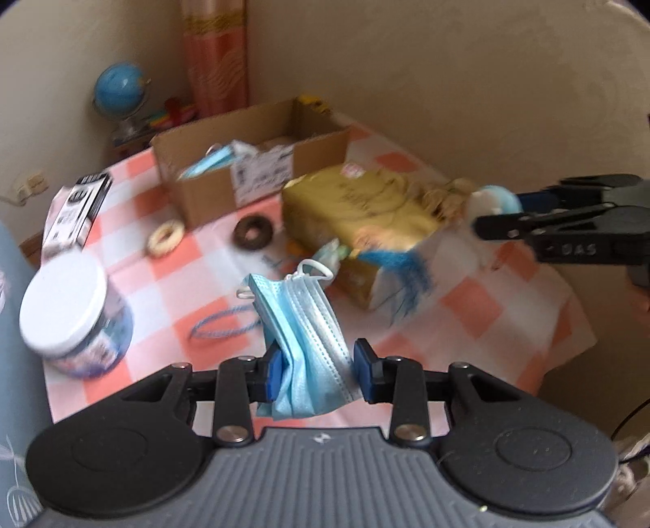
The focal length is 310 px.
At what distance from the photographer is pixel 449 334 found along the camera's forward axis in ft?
0.823

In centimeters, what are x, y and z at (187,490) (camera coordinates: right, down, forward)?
(-2.4, 3.9, 3.9)

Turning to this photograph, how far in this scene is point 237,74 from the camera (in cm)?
75.3

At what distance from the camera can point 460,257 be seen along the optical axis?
0.310 meters

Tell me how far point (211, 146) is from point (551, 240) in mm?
395

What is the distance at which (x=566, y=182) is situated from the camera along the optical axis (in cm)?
18.5

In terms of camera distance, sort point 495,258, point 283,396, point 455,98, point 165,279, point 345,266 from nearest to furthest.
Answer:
point 283,396
point 345,266
point 165,279
point 495,258
point 455,98

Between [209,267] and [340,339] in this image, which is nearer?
[340,339]

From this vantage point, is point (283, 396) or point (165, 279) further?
point (165, 279)

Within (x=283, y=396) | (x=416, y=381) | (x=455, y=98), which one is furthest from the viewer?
(x=455, y=98)

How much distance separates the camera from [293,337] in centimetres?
13.0

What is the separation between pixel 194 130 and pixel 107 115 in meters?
0.781

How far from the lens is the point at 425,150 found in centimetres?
43.3

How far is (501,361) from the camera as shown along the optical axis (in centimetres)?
23.3

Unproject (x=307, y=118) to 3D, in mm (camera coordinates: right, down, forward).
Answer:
(-21, -228, 410)

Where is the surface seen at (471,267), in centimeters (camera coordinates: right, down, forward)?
(16.4, -0.5, 30.2)

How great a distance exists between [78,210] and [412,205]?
417mm

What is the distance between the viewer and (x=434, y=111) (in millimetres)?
383

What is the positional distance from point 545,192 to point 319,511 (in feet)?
0.844

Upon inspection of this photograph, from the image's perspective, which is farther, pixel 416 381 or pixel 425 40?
pixel 425 40

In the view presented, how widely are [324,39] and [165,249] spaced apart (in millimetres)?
509

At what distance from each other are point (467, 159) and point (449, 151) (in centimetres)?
3.2

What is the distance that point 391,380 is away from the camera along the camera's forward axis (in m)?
0.095
